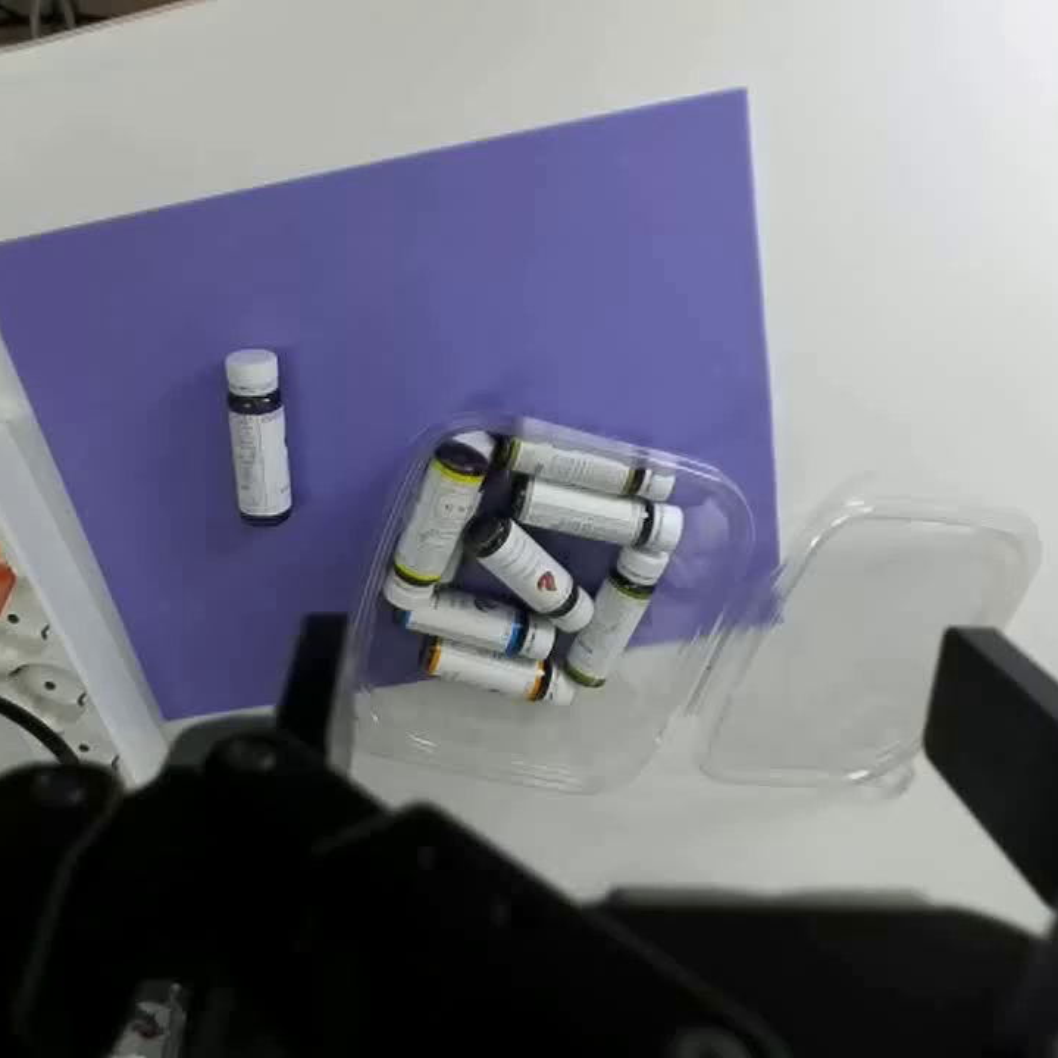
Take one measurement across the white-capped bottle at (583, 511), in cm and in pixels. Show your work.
Actual span ≈ 7.9 cm
Endpoints: (513, 498), (680, 531)
Apparent span = √((680 − 513)² + (531 − 498)²) = 170 px
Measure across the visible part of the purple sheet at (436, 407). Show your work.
Actual span ≈ 32.4 cm
Endpoints: (67, 487), (761, 337)
Apparent span = √((761 − 67)² + (487 − 337)²) = 710 px
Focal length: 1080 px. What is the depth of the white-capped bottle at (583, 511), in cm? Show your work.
Depth = focal length × actual span / apparent span = 1080 × 7.9 / 170 = 50.2 cm
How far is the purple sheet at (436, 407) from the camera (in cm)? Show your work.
Depth = focal length × actual span / apparent span = 1080 × 32.4 / 710 = 49.3 cm
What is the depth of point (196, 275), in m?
0.457
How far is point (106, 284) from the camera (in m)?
0.458
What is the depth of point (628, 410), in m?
0.488
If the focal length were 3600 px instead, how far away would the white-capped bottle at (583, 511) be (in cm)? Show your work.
Depth = focal length × actual span / apparent span = 3600 × 7.9 / 170 = 167.3 cm
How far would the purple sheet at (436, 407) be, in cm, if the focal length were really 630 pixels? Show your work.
Depth = focal length × actual span / apparent span = 630 × 32.4 / 710 = 28.7 cm
